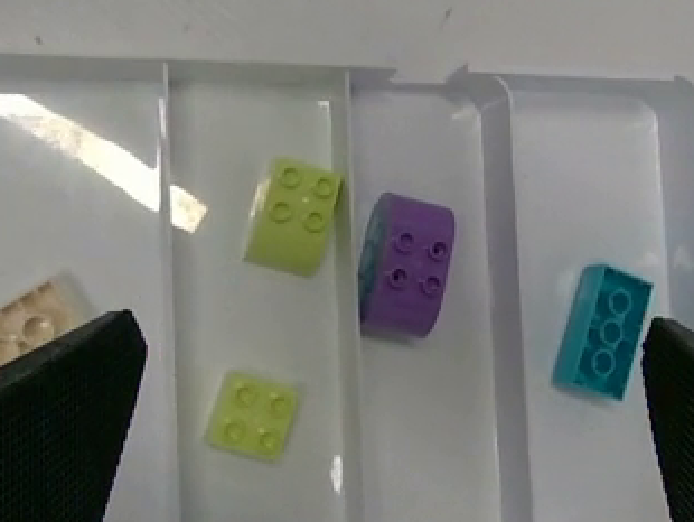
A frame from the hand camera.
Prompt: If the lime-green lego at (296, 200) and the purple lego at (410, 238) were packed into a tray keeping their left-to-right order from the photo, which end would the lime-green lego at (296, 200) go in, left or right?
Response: left

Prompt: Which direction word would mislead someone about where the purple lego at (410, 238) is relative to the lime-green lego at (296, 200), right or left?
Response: left

